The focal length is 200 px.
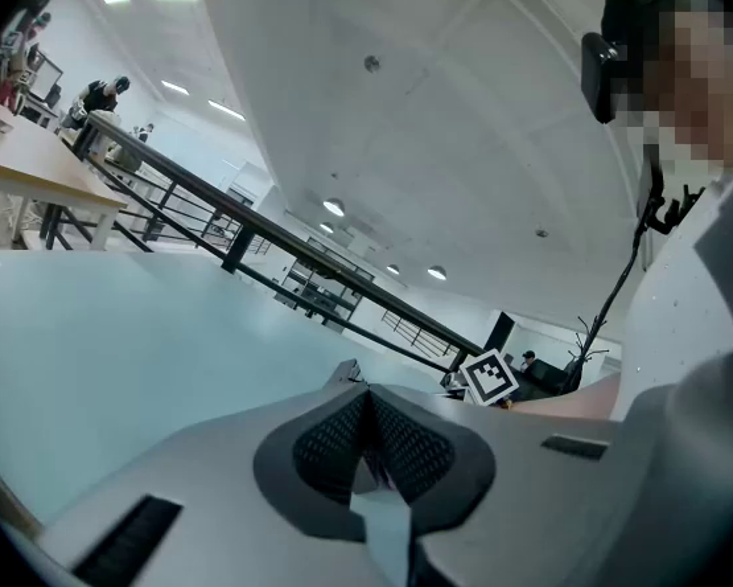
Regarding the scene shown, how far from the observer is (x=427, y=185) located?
3.33 metres

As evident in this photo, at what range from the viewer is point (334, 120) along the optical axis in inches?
106.01

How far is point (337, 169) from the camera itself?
13.218ft

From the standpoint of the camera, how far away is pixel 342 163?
12.258 ft

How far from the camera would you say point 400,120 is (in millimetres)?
2333

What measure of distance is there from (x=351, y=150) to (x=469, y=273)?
4.11 metres

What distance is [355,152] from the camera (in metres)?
3.31

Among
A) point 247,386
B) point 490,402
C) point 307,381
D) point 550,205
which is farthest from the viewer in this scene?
point 550,205

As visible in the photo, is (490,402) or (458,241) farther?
(458,241)

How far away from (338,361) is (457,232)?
4258mm

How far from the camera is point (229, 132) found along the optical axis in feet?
12.05

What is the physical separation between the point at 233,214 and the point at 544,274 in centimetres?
497.9

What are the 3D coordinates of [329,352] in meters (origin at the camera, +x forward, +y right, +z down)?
(0.608, -0.115, 0.184)

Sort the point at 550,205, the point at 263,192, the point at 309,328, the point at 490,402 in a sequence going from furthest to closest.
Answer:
the point at 263,192 > the point at 550,205 > the point at 309,328 > the point at 490,402

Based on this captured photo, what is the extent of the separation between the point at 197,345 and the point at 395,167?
3.94 m

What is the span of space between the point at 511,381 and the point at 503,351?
5.91 meters

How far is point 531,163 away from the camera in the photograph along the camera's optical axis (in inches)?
74.66

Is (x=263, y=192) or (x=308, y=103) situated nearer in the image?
(x=308, y=103)

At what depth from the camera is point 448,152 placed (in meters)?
2.51

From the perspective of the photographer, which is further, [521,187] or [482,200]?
[482,200]

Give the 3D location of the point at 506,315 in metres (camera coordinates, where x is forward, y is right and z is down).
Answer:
(4.947, 3.943, 0.666)

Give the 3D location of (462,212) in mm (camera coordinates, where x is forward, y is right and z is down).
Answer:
(3412, 1853, -1548)

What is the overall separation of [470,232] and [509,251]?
899mm
